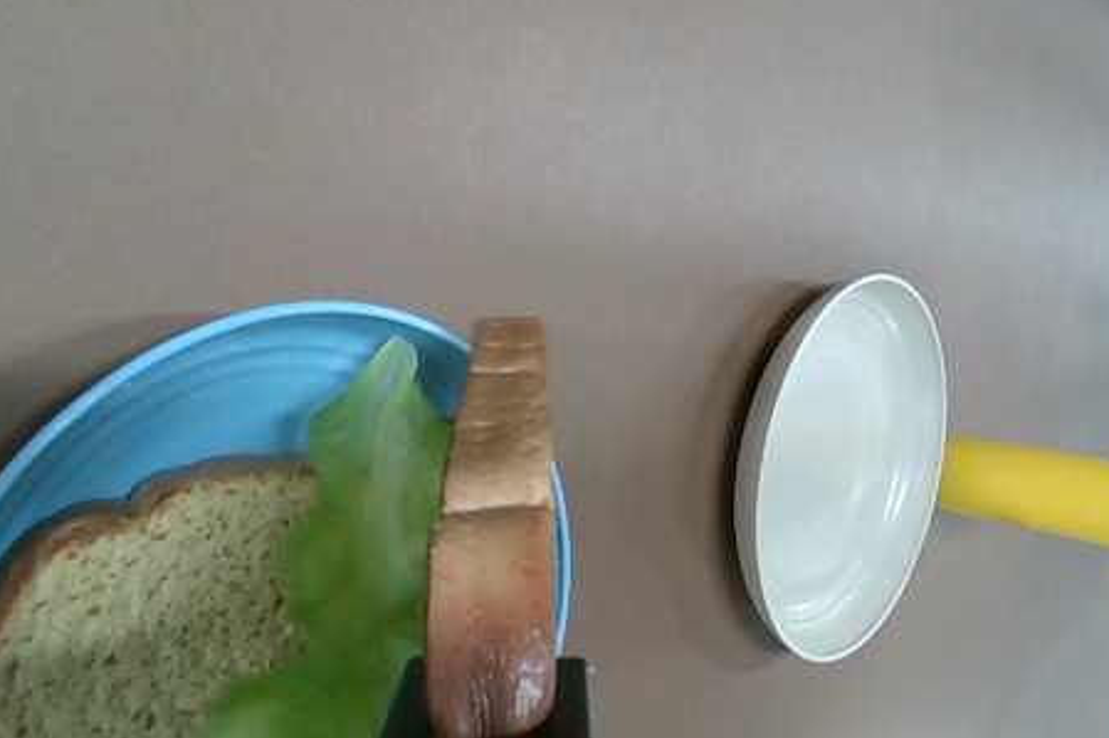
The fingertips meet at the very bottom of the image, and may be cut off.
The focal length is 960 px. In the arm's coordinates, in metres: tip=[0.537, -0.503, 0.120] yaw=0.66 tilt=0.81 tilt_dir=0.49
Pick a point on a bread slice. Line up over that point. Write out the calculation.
Bread slice: at (127, 613)
Where the gripper would land: (188, 537)
Gap right in the image ~ -0.017 m
Gap up in the image ~ -0.014 m
Image right, in the arm's axes = (cos(yaw), sin(yaw)) = (cos(0.66), sin(0.66)) = (0.790, 0.613)
Image up, in the arm's axes = (-sin(yaw), cos(yaw)) = (-0.613, 0.790)
Move = gap right * image right + gap up * image up = -0.017 * (0.790, 0.613) + (-0.014) * (-0.613, 0.790) = (-0.005, -0.021) m
Target = tip + move = (0.537, -0.503) + (-0.005, -0.021) = (0.532, -0.524) m
Length of the move = sqrt((-0.005)**2 + (-0.021)**2) = 0.022 m
Lined up to begin with (within 0.02 m)? 0.022 >= 0.02, so no
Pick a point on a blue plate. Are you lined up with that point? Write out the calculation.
Blue plate: at (235, 386)
Where the gripper would land: (188, 537)
Gap right in the image ~ 0.019 m
Gap up in the image ~ 0.036 m
Image right, in the arm's axes = (cos(yaw), sin(yaw)) = (cos(0.66), sin(0.66)) = (0.790, 0.613)
Image up, in the arm's axes = (-sin(yaw), cos(yaw)) = (-0.613, 0.790)
Move = gap right * image right + gap up * image up = 0.019 * (0.790, 0.613) + 0.036 * (-0.613, 0.790) = (-0.007, 0.040) m
Target = tip + move = (0.537, -0.503) + (-0.007, 0.040) = (0.530, -0.463) m
Length of the move = sqrt((-0.007)**2 + 0.040**2) = 0.041 m
Lined up (within 0.02 m)? 0.041 >= 0.02, so no
